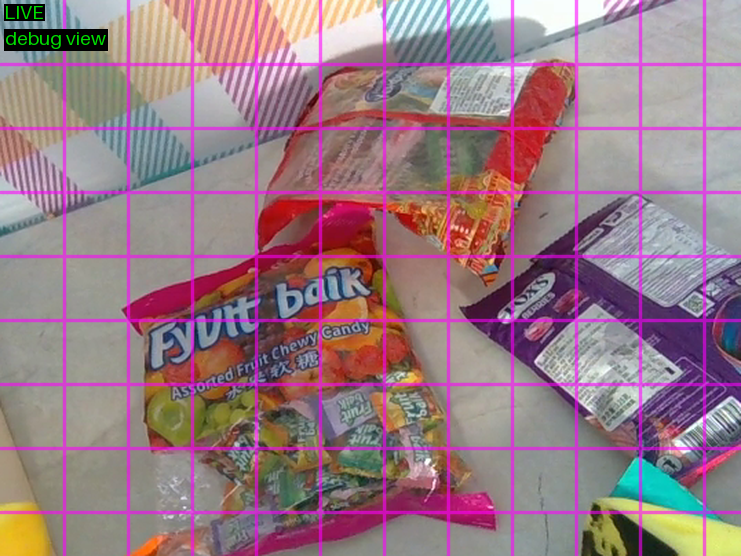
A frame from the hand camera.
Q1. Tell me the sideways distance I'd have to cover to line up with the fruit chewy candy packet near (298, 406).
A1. 0.7 cm to the left

